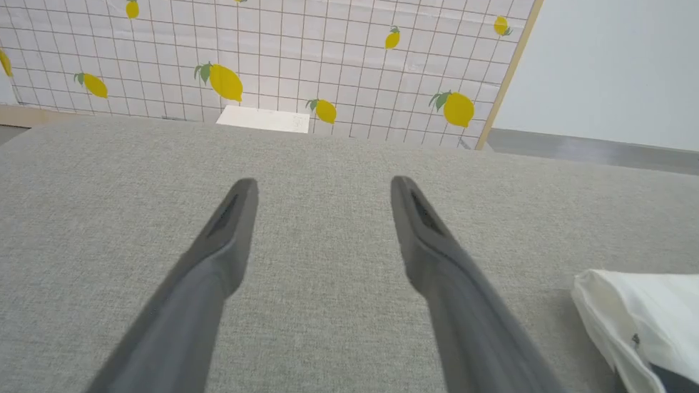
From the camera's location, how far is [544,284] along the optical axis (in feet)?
0.868

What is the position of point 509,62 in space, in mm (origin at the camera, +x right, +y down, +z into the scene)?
(381, -322, 853)

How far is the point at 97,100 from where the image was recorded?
853mm

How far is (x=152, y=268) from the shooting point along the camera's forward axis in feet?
0.718

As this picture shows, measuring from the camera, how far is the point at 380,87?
87.7 centimetres

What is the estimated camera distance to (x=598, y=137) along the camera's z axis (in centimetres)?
121.6

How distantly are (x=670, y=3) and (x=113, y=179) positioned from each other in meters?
1.359

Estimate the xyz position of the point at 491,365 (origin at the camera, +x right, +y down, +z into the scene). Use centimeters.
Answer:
(2.6, 3.1, 6.9)

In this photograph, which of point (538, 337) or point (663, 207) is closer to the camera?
point (538, 337)

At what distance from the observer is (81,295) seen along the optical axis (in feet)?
0.642

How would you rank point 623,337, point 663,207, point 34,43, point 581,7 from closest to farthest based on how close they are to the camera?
point 623,337
point 663,207
point 34,43
point 581,7

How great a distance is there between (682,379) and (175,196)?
32.8 centimetres

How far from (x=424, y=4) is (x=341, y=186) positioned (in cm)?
62.8

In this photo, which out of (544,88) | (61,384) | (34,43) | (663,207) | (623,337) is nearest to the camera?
(61,384)

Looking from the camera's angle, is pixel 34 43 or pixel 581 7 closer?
pixel 34 43

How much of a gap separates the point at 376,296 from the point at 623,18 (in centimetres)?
117.6

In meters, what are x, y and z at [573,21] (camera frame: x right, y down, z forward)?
(0.610, -0.478, 0.969)

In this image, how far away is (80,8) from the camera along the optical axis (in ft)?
2.306

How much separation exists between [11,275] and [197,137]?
8.19 inches

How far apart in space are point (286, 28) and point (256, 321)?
0.735 meters

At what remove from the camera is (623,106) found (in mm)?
1145

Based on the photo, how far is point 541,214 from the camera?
33.3 centimetres

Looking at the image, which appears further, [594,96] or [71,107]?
[594,96]
